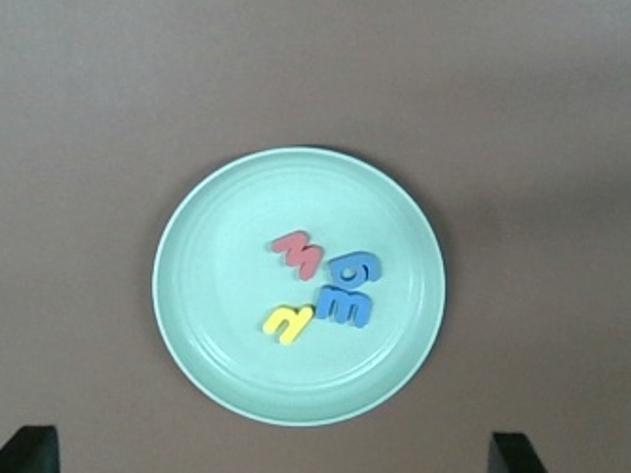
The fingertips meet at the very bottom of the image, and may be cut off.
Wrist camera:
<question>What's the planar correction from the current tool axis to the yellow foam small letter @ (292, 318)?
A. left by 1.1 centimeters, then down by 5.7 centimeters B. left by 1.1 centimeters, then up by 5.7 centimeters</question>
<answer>A</answer>
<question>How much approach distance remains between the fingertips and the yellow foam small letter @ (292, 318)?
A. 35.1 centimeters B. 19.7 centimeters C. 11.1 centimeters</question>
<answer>A</answer>
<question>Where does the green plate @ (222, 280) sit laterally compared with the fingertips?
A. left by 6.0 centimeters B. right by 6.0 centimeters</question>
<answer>A</answer>
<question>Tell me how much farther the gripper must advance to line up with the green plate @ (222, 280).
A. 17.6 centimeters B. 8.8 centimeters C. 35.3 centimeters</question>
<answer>C</answer>
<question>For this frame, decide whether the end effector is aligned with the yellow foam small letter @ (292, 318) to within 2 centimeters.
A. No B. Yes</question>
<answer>A</answer>
